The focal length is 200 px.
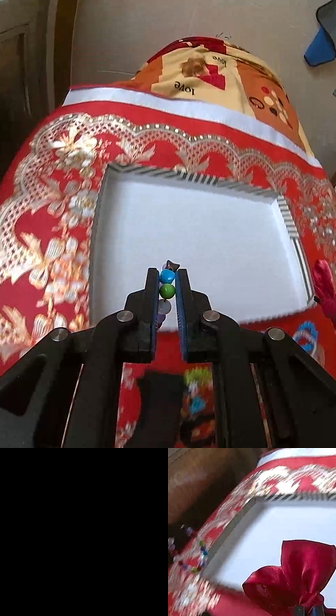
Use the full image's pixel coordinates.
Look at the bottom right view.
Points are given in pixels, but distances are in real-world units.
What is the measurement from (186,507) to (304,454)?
1.363ft

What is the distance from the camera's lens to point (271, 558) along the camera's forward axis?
333 mm

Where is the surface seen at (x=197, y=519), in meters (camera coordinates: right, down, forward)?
(-0.199, -0.048, 0.699)

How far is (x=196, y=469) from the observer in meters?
0.671

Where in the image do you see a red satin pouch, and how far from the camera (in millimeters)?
(302, 574), 120 millimeters

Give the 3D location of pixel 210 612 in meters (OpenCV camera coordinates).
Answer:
(-0.075, 0.130, 0.311)

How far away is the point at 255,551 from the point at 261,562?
1.30 inches

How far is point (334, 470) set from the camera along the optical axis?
0.409 m

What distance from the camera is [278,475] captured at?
1.714 ft

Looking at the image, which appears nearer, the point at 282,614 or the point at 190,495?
the point at 282,614

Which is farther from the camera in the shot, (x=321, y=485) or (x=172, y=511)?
(x=172, y=511)

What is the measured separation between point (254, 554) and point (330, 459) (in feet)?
0.976

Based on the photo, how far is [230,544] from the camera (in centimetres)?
41.0

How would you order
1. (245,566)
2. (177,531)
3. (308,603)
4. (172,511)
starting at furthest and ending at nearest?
1. (172,511)
2. (245,566)
3. (177,531)
4. (308,603)

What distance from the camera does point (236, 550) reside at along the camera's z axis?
0.395m

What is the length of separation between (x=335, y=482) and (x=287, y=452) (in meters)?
0.206

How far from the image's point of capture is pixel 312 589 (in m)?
0.115

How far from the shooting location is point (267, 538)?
1.236 feet
